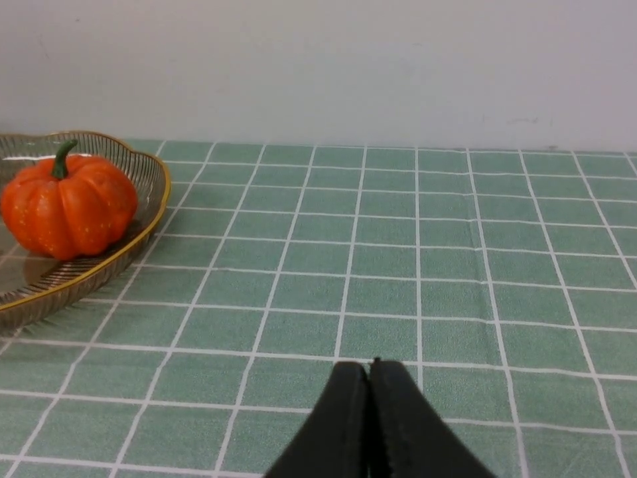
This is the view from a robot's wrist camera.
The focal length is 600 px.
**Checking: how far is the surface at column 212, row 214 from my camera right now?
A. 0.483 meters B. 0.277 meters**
A.

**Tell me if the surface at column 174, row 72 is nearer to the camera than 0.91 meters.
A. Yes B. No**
A.

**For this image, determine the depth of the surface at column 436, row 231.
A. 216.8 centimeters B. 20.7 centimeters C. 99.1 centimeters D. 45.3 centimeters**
D.

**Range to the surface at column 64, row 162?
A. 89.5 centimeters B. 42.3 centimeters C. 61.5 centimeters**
B.

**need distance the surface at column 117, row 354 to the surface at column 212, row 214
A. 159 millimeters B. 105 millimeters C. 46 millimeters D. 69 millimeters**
A.

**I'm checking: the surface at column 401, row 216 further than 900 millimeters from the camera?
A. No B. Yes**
A.

